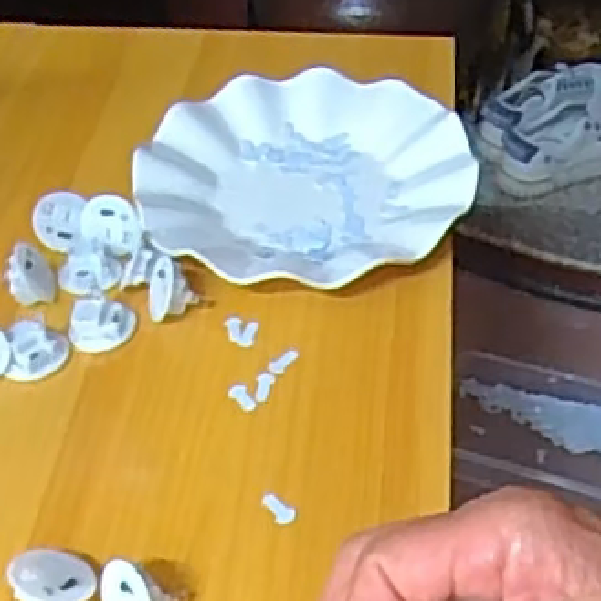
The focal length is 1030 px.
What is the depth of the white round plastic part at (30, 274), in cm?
52.0
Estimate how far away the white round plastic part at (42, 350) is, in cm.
49.1
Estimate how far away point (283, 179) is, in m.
0.56
